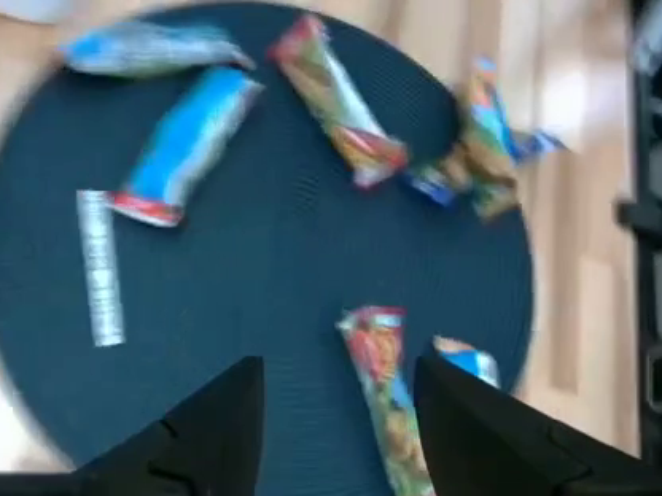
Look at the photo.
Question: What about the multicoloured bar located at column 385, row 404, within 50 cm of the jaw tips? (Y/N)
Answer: Y

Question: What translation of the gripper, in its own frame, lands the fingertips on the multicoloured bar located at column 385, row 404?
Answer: 4.4 cm to the right, 11.7 cm down and 17.5 cm forward

